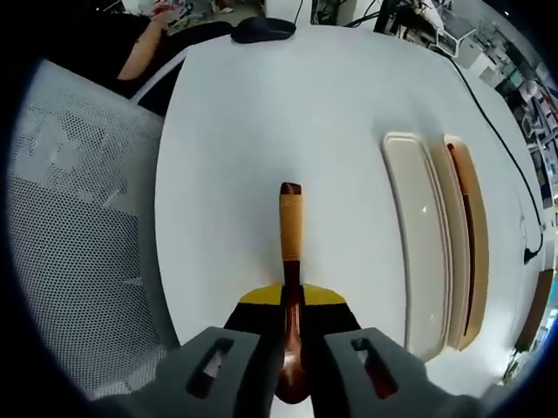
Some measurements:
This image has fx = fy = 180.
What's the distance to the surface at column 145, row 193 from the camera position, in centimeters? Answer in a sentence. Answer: Seen from the camera, the surface at column 145, row 193 lies at a depth of 19.9 centimeters.
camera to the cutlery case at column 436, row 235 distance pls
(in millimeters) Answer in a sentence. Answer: The cutlery case at column 436, row 235 sits 126 millimeters from the camera.
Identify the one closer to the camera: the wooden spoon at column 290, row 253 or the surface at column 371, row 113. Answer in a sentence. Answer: Weighing the wooden spoon at column 290, row 253 against the surface at column 371, row 113 for camera distance, the nearer is the wooden spoon at column 290, row 253.
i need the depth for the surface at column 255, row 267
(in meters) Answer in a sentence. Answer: The distance from the camera to the surface at column 255, row 267 is 0.126 meters.
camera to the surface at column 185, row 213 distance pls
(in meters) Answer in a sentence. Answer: The distance between the lens and the surface at column 185, row 213 is 0.135 meters.
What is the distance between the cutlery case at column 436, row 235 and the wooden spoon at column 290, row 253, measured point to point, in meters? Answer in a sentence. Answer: Between the cutlery case at column 436, row 235 and the wooden spoon at column 290, row 253, the distance is 0.135 meters.
